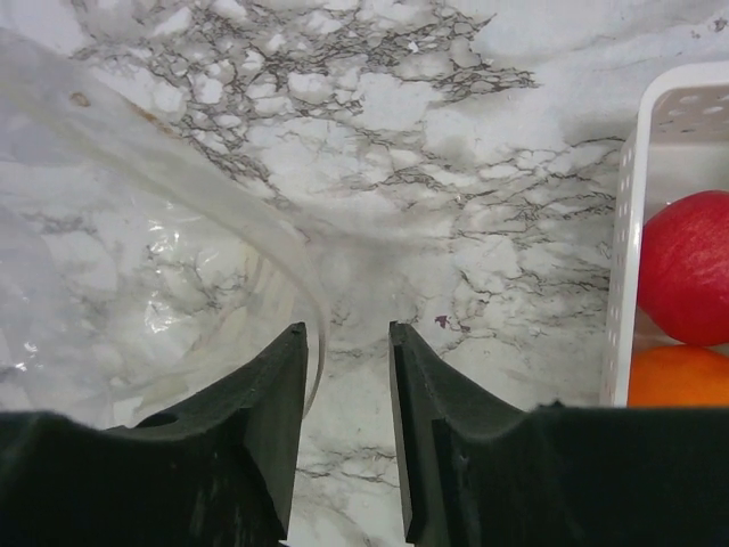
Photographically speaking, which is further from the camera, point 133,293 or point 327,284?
point 133,293

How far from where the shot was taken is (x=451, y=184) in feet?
1.02

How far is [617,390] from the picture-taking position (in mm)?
209

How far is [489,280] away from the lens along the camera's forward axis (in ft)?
1.01

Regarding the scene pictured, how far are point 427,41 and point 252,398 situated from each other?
30.3cm

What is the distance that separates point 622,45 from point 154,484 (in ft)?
1.11

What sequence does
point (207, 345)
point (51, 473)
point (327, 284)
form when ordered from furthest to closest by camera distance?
point (207, 345)
point (327, 284)
point (51, 473)

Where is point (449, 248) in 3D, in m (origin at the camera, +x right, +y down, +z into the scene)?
(0.057, -0.020, 0.314)

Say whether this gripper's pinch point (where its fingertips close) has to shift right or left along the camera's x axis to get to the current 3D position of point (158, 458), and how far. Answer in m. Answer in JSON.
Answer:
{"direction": "left", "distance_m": 0.017}

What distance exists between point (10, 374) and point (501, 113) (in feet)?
1.74

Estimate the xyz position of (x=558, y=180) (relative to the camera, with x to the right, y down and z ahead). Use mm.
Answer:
(125, -63, 291)

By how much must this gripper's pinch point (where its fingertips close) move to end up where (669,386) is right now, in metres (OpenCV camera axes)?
(0.155, 0.035, 0.069)

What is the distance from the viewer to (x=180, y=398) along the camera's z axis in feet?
1.28

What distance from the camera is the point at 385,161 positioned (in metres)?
0.33

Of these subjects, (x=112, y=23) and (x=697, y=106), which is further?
(x=112, y=23)

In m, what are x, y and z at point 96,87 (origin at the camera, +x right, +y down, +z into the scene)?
(-0.251, -0.175, 0.407)

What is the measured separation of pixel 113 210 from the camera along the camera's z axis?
40.6 centimetres

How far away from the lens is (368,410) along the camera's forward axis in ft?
1.10

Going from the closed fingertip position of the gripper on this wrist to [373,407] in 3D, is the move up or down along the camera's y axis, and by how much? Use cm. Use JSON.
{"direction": "down", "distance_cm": 7.9}

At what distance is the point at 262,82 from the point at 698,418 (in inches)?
14.91

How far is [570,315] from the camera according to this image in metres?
0.29

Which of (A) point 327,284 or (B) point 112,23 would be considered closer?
(A) point 327,284

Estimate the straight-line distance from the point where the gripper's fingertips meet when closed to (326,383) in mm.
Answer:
209

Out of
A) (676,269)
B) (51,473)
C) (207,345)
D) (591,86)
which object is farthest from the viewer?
(207,345)

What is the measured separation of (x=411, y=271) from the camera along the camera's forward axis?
0.32 m

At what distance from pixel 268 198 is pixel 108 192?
0.546 feet

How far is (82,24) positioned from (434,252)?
0.39 meters
